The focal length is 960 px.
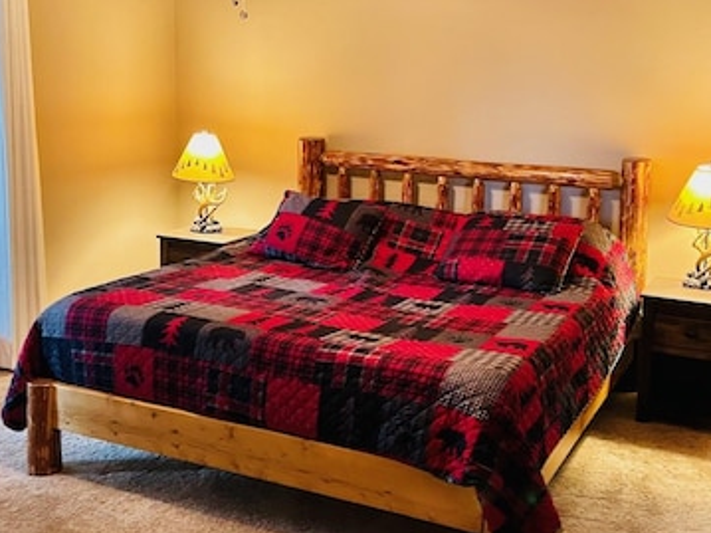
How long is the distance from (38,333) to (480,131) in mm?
2531

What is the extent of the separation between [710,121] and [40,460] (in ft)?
11.1

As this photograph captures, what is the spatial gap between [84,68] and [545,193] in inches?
103

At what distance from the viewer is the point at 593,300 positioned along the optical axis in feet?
13.2

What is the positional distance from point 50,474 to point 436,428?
1.68 meters

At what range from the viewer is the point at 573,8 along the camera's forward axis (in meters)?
4.82

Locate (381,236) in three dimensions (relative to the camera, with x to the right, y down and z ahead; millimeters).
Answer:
(128, -147, 4756)

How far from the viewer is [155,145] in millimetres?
5961

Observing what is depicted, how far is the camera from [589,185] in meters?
4.82

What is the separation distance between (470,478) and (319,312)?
3.68 ft

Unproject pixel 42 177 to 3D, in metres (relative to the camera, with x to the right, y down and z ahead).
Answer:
(-1.68, -0.48, 5.21)

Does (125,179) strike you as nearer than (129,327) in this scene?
No

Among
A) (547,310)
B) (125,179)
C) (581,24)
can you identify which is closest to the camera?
(547,310)

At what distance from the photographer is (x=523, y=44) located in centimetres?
496

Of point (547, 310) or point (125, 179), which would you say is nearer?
point (547, 310)

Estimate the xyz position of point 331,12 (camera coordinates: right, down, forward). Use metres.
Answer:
(-0.13, -1.43, 5.43)

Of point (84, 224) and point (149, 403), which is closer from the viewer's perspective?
point (149, 403)

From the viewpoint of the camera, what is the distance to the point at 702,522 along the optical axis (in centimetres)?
348

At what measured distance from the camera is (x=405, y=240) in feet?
15.4

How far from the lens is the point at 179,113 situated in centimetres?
607

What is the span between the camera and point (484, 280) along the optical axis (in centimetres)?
435

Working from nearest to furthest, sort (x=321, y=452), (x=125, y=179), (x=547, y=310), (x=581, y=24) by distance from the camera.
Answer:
(x=321, y=452) < (x=547, y=310) < (x=581, y=24) < (x=125, y=179)

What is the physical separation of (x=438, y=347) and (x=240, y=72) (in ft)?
9.81
